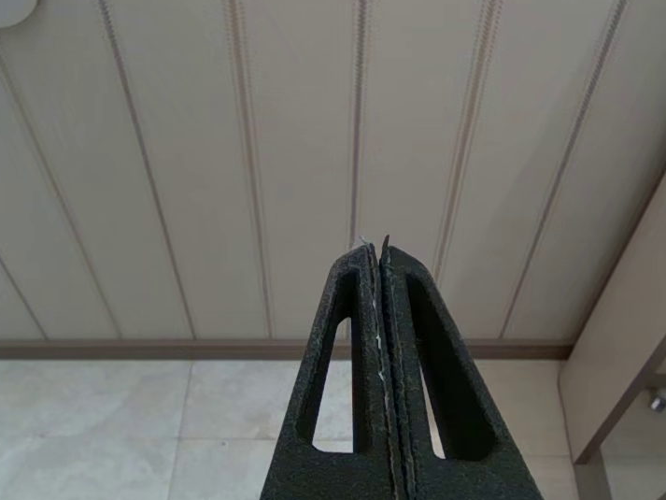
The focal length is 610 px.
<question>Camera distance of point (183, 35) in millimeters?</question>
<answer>603 millimeters.</answer>
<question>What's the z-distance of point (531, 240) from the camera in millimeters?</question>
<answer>811 millimeters.</answer>
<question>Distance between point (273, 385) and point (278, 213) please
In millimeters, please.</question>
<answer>317 millimeters.</answer>
